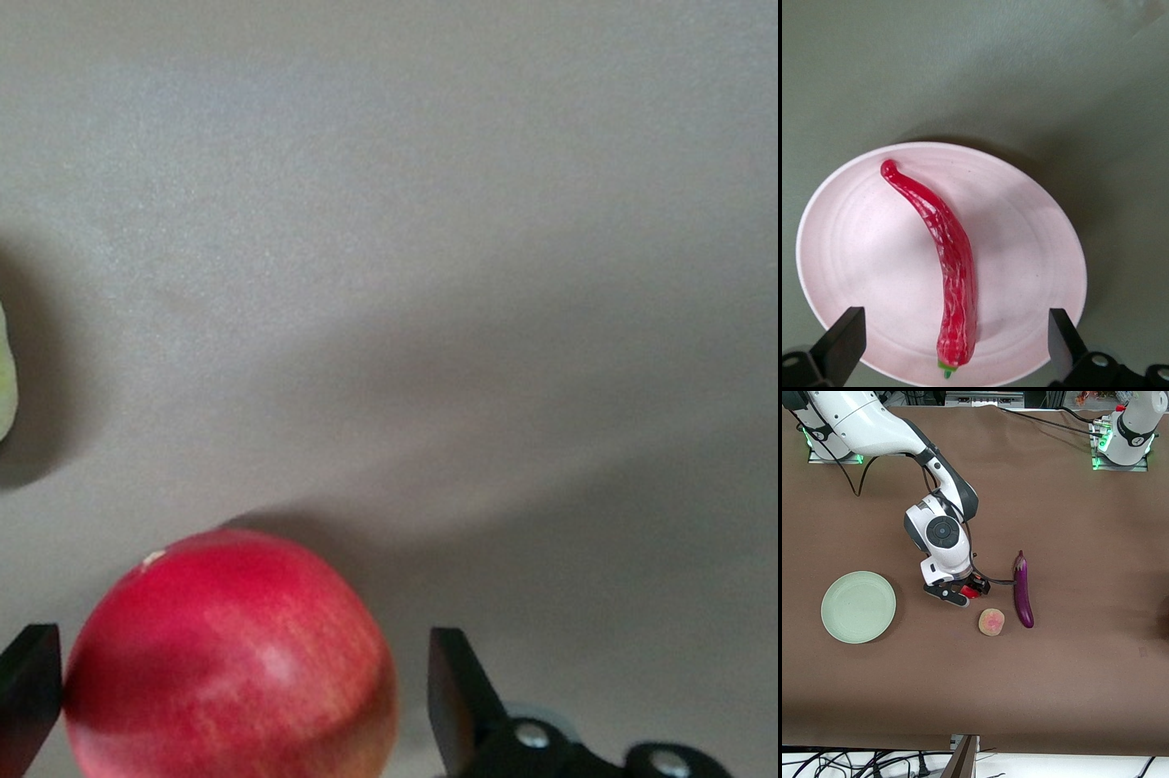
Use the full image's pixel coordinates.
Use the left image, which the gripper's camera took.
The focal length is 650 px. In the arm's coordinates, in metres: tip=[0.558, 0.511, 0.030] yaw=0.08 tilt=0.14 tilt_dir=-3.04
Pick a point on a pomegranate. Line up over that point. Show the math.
Pomegranate: at (230, 669)
Spot straight below the gripper: (252, 643)
Offset right in the image ≈ 0.002 m
Offset up in the image ≈ 0.011 m (measured parallel to the ground, though from here the point appears below the landing spot)
Image right, in the arm's axes = (cos(yaw), sin(yaw)) = (cos(0.08), sin(0.08)) = (0.997, 0.080)
Image up, in the arm's axes = (-sin(yaw), cos(yaw)) = (-0.080, 0.997)
Move = offset right * image right + offset up * image up = 0.002 * (0.997, 0.080) + 0.011 * (-0.080, 0.997) = (0.001, 0.011) m
Target = tip + move = (0.558, 0.511) + (0.001, 0.011) = (0.559, 0.522) m
Length of the move = sqrt(0.001^2 + 0.011^2) = 0.011 m
Lined up already (within 0.02 m)? 0.011 < 0.02, so yes
